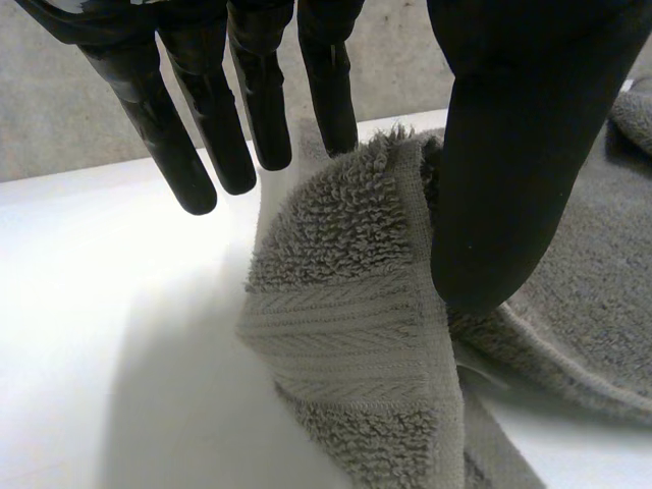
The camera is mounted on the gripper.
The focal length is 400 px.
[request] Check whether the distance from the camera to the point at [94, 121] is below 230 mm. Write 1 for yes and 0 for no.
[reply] 0
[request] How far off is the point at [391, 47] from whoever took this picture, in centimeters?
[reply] 64.6 cm
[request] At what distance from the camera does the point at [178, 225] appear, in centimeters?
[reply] 32.7 cm
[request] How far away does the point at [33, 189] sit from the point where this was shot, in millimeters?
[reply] 500 mm
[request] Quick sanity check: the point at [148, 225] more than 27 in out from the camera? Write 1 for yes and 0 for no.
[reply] 0
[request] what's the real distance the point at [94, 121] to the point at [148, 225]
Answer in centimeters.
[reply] 33.7 cm
